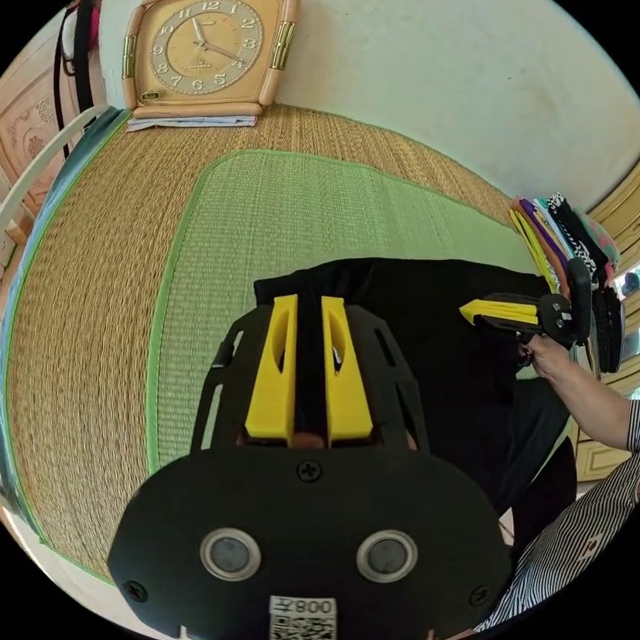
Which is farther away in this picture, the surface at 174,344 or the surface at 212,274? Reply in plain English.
The surface at 212,274 is the more distant one.
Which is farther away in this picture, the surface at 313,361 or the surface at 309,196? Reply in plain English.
The surface at 309,196 is the more distant one.
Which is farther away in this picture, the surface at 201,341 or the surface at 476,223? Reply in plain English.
The surface at 476,223 is the more distant one.
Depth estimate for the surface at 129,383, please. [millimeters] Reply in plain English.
Estimated at 212 millimetres.
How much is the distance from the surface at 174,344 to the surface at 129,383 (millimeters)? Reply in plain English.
Roughly 87 millimetres.
